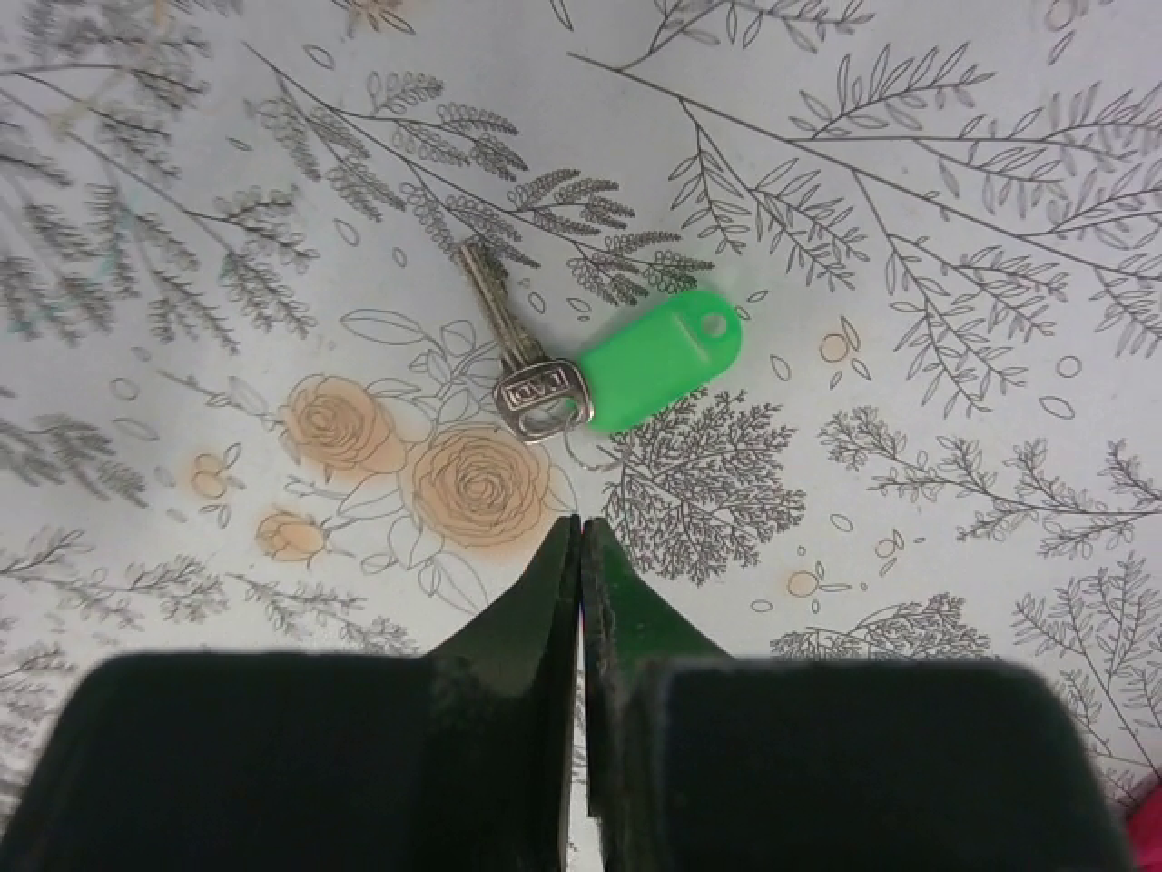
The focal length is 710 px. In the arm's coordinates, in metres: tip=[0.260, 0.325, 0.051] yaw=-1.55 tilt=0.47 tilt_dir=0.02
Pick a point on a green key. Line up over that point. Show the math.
Green key: pixel (683, 344)
Going straight down, the gripper lands at: (586, 447)
Offset right in the image: about 0.024 m
Offset up in the image: about 0.031 m
Image right, in the arm's axes = (cos(yaw), sin(yaw)) = (cos(-1.55), sin(-1.55)) = (0.021, -1.000)
Image up, in the arm's axes = (-sin(yaw), cos(yaw)) = (1.000, 0.021)
Move = offset right * image right + offset up * image up = 0.024 * (0.021, -1.000) + 0.031 * (1.000, 0.021) = (0.032, -0.023) m
Goal = tip + move = (0.260, 0.325) + (0.032, -0.023) = (0.292, 0.302) m
Length of the move = sqrt(0.032^2 + (-0.023)^2) = 0.039 m
Lined up already (within 0.02 m)? 0.039 >= 0.02, so no
